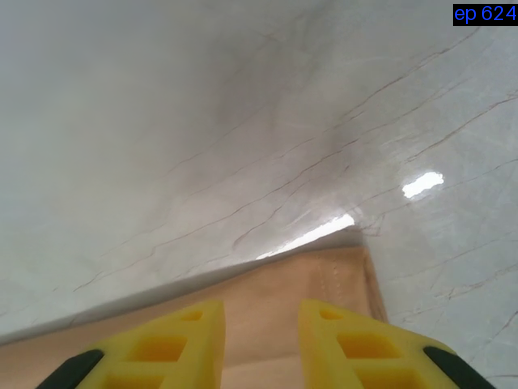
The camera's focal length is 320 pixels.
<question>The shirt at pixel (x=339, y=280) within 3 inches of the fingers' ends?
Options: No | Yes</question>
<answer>Yes</answer>
